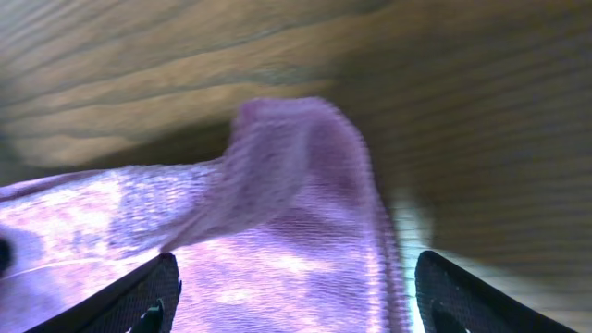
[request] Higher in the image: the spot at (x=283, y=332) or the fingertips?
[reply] the fingertips
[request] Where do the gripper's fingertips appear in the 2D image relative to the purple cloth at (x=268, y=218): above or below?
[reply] below
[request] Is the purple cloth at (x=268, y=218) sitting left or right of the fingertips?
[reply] left
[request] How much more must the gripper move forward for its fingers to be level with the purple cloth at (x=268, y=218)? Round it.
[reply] 0.03 metres
